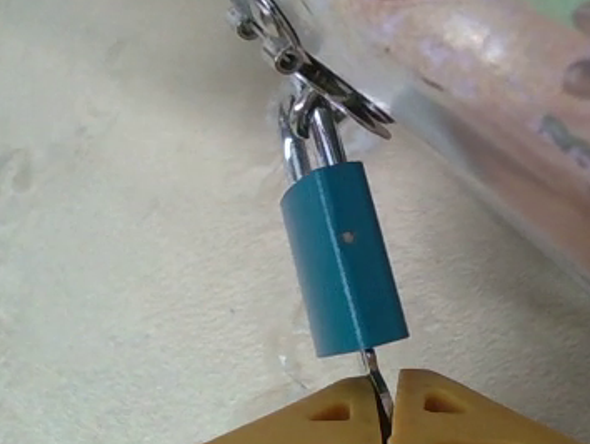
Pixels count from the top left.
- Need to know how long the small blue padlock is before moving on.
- Around 3.7 centimetres.
